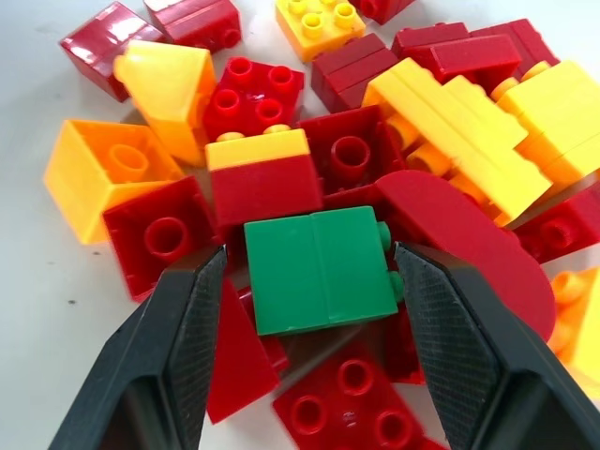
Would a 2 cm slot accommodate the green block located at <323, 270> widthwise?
Nope.
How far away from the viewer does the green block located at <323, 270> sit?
About 9.6 cm.
